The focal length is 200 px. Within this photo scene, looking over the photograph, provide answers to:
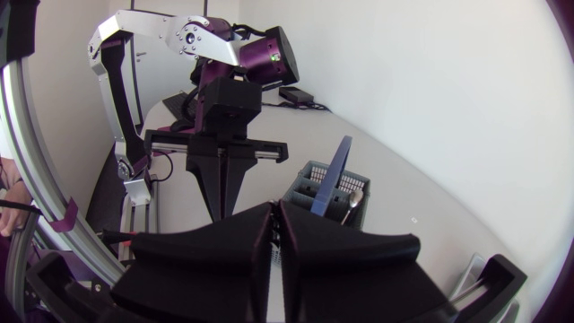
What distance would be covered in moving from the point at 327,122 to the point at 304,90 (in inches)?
17.39

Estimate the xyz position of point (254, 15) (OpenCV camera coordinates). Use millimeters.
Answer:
(-267, -1472, 1853)

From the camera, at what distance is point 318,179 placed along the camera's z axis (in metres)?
0.48

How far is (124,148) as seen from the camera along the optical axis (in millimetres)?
334

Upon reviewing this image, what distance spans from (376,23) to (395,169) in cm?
63.9

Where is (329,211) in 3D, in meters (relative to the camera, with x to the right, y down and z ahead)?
(0.109, 0.130, 0.418)

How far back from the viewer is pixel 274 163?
65.8 centimetres

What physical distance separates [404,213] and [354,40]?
2.646ft

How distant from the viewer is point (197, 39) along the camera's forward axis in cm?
20.8

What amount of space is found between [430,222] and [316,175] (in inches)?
15.03

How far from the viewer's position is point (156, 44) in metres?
2.07

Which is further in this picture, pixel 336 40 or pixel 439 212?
pixel 336 40

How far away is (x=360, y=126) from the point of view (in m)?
0.95

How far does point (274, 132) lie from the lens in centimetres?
85.3

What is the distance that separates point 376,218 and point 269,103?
87.4 cm

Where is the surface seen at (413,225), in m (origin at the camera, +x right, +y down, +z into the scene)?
(0.368, 0.203, 0.441)

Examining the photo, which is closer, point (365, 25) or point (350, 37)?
point (365, 25)

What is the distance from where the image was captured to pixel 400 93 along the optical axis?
70.7 cm

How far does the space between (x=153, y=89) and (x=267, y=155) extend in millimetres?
2879

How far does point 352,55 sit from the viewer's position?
2.911ft

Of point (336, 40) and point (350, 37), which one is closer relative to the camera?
point (350, 37)

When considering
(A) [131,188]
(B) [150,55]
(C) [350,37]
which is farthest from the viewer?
(B) [150,55]

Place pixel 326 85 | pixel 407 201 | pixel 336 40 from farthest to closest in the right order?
pixel 326 85 > pixel 336 40 > pixel 407 201
